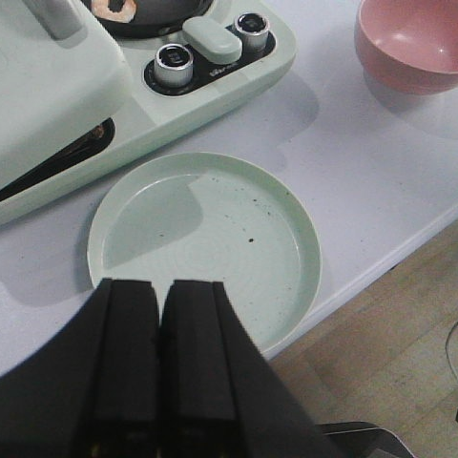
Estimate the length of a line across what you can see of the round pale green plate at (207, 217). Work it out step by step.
Real span ≈ 18.4 cm
Opposite edges: (105, 197), (319, 282)
Span in the image = √((319 - 105)² + (282 - 197)²) = 230 px
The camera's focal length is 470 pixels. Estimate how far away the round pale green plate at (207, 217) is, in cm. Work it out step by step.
Distance from the camera = focal length · real span / span in the image = 470 · 18.4 / 230 = 37.6 cm
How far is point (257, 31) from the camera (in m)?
0.420
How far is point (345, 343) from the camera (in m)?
1.153
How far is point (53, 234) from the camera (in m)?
0.397
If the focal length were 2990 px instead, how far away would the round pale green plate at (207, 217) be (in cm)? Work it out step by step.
Distance from the camera = focal length · real span / span in the image = 2990 · 18.4 / 230 = 239.2 cm
